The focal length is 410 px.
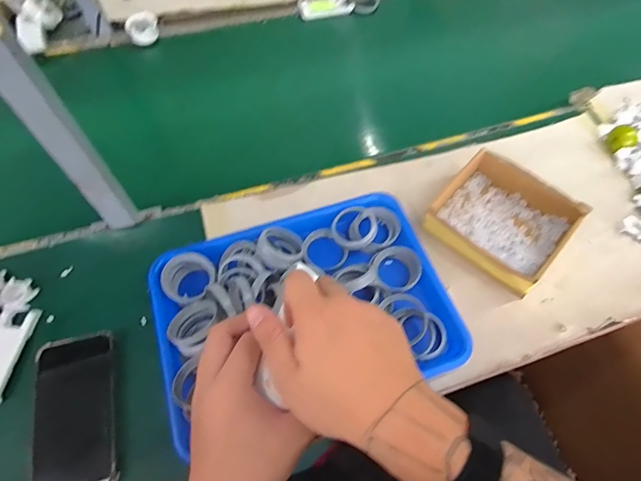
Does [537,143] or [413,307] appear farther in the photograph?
[537,143]

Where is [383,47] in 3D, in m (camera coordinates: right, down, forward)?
(0.253, -0.765, 1.624)

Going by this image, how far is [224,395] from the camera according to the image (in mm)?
314

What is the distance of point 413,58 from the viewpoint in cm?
165.2

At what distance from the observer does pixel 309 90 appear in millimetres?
1014

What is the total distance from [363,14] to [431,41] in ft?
2.735

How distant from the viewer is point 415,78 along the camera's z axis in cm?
168.2

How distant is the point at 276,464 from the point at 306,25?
83.6cm

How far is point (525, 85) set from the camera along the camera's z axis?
1543 millimetres

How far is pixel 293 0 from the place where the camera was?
0.856 metres

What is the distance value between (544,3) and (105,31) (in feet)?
4.559

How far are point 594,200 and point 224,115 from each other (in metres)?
0.765

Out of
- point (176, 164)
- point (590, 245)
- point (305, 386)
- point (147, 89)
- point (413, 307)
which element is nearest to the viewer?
point (305, 386)

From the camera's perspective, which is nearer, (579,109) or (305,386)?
(305,386)

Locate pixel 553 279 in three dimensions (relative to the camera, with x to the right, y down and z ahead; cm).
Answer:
(30.7, 5.2, 53.0)

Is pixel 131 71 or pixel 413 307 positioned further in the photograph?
pixel 131 71

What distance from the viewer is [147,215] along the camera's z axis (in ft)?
1.941

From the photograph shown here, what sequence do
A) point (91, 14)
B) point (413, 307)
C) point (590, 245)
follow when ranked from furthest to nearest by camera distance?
point (91, 14)
point (590, 245)
point (413, 307)

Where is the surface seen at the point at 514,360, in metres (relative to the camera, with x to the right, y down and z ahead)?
(0.230, 0.142, 0.477)

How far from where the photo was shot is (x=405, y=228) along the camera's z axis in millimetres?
540

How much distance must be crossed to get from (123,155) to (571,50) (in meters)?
1.496

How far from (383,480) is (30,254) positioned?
0.540m

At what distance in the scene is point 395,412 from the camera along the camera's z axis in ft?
0.844
